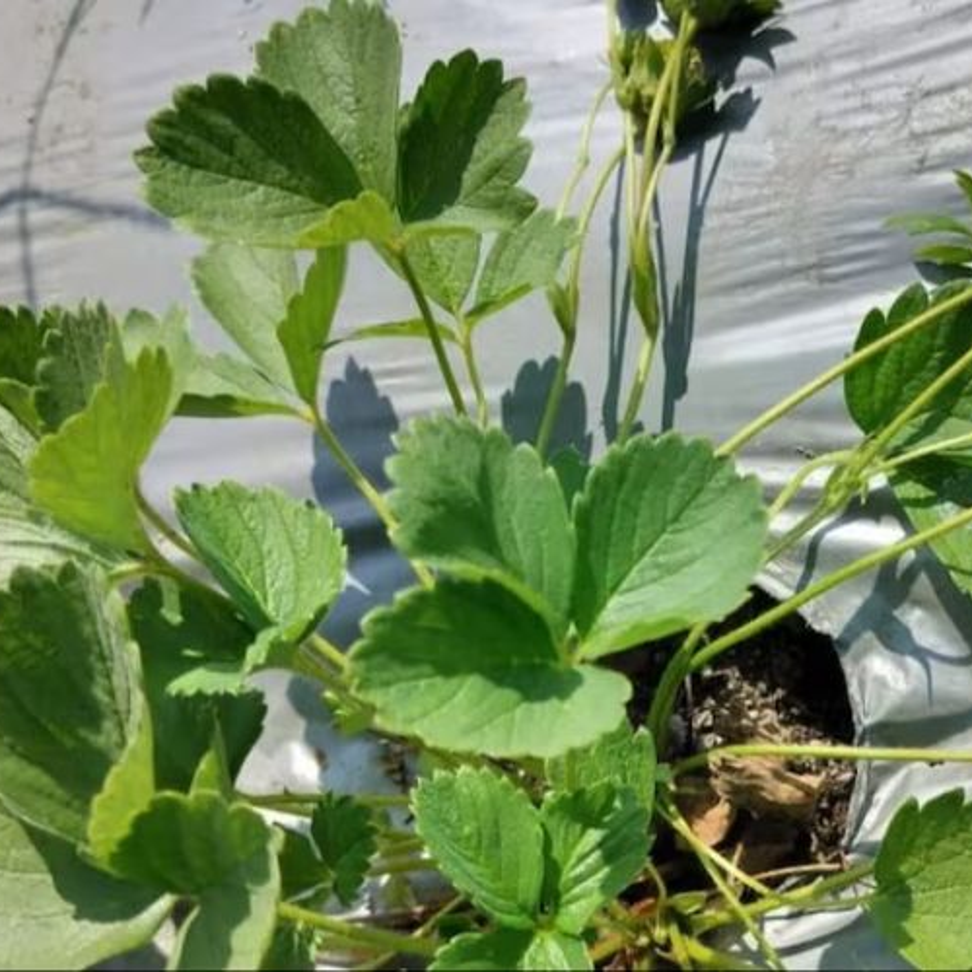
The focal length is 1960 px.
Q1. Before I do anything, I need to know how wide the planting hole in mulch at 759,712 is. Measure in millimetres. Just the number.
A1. 66

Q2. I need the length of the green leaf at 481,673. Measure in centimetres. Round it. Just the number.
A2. 5

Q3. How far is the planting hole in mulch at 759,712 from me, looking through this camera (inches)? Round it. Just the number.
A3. 18

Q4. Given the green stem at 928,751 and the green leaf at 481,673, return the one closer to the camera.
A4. green leaf

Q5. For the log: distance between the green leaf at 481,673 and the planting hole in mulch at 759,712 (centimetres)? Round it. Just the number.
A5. 13

